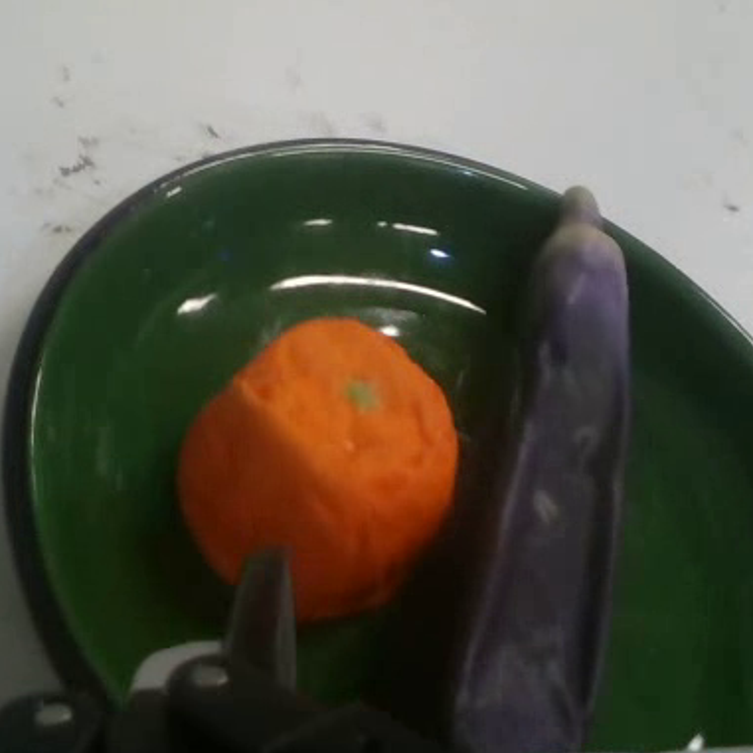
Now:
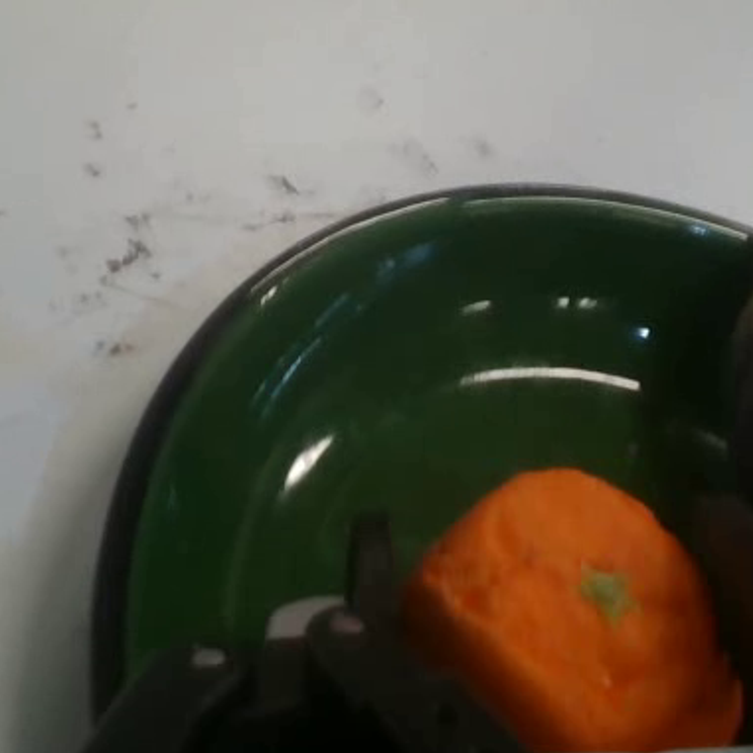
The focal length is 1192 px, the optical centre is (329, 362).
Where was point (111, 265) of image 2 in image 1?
[63, 171]
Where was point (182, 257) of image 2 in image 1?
[118, 172]
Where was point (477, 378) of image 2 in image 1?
[333, 279]
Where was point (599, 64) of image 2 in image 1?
[487, 72]
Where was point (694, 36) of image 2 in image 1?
[574, 59]
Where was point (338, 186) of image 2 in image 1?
[252, 137]
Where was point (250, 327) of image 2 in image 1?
[150, 210]
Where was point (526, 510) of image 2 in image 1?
[319, 340]
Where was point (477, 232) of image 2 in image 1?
[341, 171]
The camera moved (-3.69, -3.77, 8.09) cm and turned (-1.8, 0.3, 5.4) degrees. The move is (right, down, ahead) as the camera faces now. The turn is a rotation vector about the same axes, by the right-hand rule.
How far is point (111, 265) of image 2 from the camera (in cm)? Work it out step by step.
In image 1: (63, 171)
Lens distortion: small
With the camera's turn undone = (63, 171) rotated by (1.8, -0.3, -5.4) degrees = (36, 159)
Shift in y = 159 - 265 = -106 px
Pixels from centre = 159 - 362 = -203 px
Depth = (focal length * move down - pixels from centre * move ahead) / shift = (1192 * (-3.77) - (-203) * 8.09) / (-106) = (-4493.84 - (-1642.27)) / (-106) = -2851.57 / (-106) = 26.9 cm
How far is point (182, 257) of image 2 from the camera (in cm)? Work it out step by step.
In image 1: (118, 172)
Lens distortion: small
With the camera's turn undone = (118, 172) rotated by (1.8, -0.3, -5.4) degrees = (92, 154)
Shift in y = 154 - 257 = -103 px
Pixels from centre = 154 - 362 = -208 px
Depth = (focal length * move down - pixels from centre * move ahead) / shift = (1192 * (-3.77) - (-208) * 8.09) / (-103) = (-4493.84 - (-1682.72)) / (-103) = -2811.12 / (-103) = 27.3 cm
